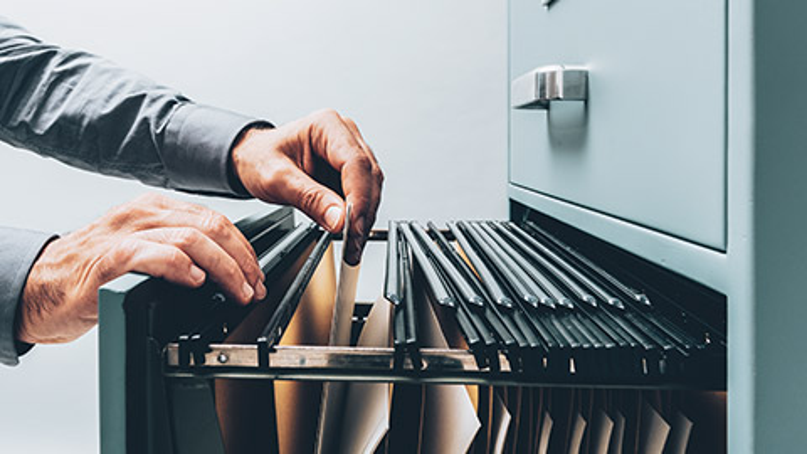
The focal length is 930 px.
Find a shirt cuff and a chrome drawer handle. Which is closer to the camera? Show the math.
Shirt cuff: at (204, 148), depth ≈ 92.1 cm
Chrome drawer handle: at (548, 86), depth ≈ 73.6 cm
Depths: 73.6 < 92.1
Closer to the camera: chrome drawer handle
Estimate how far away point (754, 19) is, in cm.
49.9
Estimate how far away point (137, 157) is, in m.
0.999
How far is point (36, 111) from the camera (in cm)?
103.2
